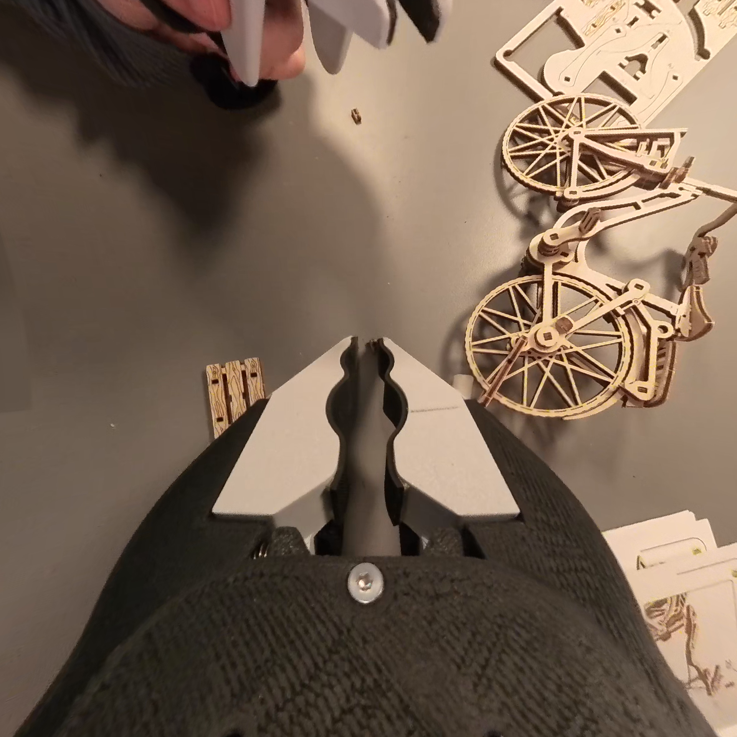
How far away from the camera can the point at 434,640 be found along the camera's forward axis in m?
0.044

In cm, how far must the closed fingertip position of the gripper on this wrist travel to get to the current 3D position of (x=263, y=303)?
5.6

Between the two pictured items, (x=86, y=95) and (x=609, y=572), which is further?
(x=86, y=95)

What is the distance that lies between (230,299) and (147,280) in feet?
0.139

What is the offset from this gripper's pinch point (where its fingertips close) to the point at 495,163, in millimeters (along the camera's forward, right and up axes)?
(18, 71, 100)

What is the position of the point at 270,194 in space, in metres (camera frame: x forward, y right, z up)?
(0.164, -0.052, 0.092)

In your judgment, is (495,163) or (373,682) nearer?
(373,682)

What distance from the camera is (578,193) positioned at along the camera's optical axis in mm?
147

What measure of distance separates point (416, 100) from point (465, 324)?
0.132 metres

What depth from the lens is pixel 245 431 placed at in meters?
0.085

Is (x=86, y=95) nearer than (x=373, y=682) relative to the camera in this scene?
No

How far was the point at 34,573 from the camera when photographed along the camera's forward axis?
0.135m

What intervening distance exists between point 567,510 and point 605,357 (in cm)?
12.5

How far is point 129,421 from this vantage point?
0.146 m

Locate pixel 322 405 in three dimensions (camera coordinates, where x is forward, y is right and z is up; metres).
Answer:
(0.094, -0.014, -0.011)

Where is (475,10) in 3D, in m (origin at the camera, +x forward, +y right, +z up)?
(0.183, 0.063, 0.212)

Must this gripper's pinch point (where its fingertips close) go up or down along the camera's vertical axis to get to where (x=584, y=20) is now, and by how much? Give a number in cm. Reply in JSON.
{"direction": "up", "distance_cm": 19.1}

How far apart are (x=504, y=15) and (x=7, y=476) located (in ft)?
1.173

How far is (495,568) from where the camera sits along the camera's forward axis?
0.170 ft

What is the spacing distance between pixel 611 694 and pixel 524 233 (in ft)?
0.587

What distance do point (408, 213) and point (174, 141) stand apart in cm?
13.1

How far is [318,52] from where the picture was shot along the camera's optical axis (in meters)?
0.117

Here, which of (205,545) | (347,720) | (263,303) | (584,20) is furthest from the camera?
(584,20)

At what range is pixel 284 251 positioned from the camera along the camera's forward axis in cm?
16.0

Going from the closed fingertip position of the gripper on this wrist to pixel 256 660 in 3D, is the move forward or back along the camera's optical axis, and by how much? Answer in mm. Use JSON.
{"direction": "back", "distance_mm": 111}

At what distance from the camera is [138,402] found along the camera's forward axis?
0.482 ft

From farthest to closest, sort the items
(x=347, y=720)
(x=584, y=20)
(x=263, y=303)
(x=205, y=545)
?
(x=584, y=20) > (x=263, y=303) > (x=205, y=545) > (x=347, y=720)
